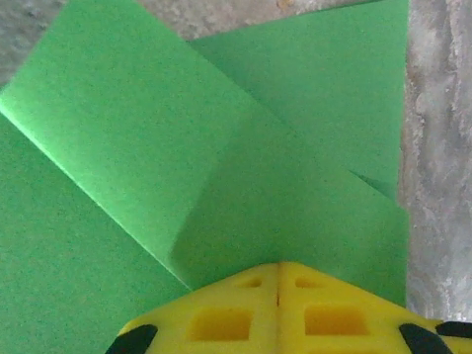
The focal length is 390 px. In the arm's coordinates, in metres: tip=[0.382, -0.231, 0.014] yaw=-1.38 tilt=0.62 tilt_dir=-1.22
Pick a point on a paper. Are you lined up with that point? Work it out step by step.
Paper: at (146, 119)
Going straight down, the gripper lands at: (273, 283)
Offset right in the image ≈ -0.026 m
Offset up in the image ≈ 0.048 m
Image right, in the arm's axes = (cos(yaw), sin(yaw)) = (cos(-1.38), sin(-1.38)) = (0.190, -0.982)
Image up, in the arm's axes = (-sin(yaw), cos(yaw)) = (0.982, 0.190)
Move = offset right · image right + offset up · image up = -0.026 · (0.190, -0.982) + 0.048 · (0.982, 0.190) = (0.042, 0.035) m
Goal = tip + move = (0.382, -0.231) + (0.042, 0.035) = (0.424, -0.196) m
Distance to move = √(0.042² + 0.035²) = 0.055 m
Lined up (within 0.02 m)? 0.055 ≥ 0.02, so no
